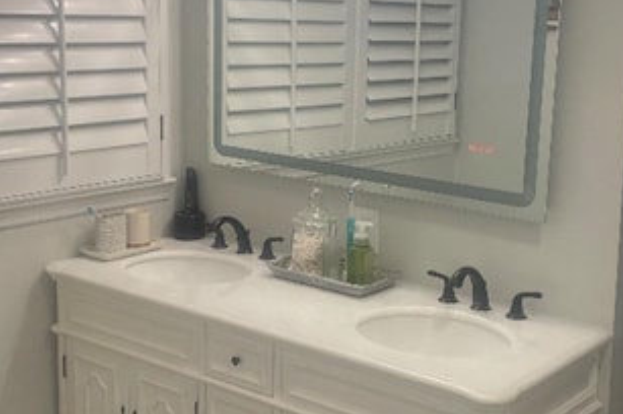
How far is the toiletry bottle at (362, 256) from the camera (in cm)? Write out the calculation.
Edges: (361, 220), (359, 285)
Real span ≈ 16.5 cm
Apparent span = √((361 − 359)² + (285 − 220)²) = 65 px
Focal length ≈ 990 px
Depth = focal length × real span ÷ apparent span = 990 × 16.5 ÷ 65 = 251.3 cm
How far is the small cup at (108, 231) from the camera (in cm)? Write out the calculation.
Edges: (111, 213), (111, 255)
Real span ≈ 11.7 cm
Apparent span = 255 − 213 = 42 px
Depth = focal length × real span ÷ apparent span = 990 × 11.7 ÷ 42 = 275.8 cm
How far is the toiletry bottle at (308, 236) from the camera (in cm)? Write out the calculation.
Edges: (315, 186), (307, 274)
Real span ≈ 23.5 cm
Apparent span = √((315 − 307)² + (274 − 186)²) = 88 px
Depth = focal length × real span ÷ apparent span = 990 × 23.5 ÷ 88 = 264.4 cm
